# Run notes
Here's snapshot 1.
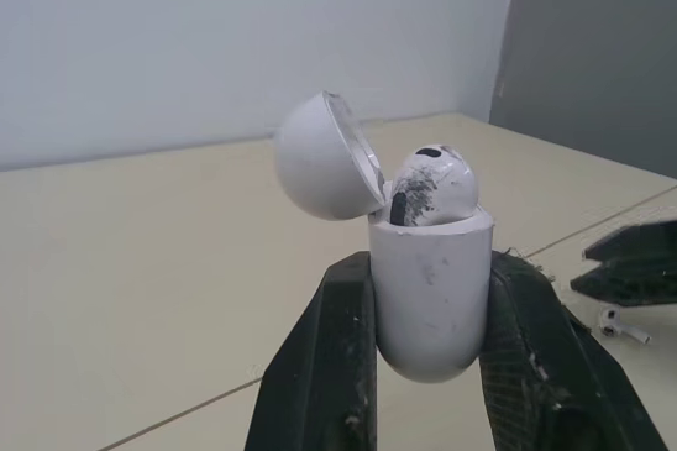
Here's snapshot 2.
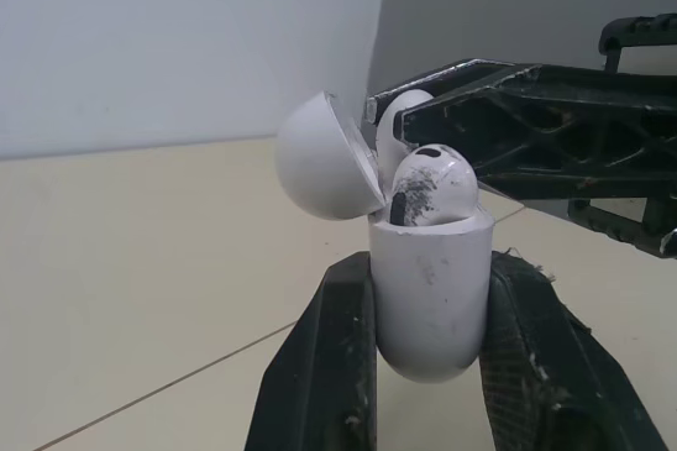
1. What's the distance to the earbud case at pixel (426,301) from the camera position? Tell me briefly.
Close to 2.9 inches.
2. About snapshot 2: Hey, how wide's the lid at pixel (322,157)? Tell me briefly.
0.6 inches or so.
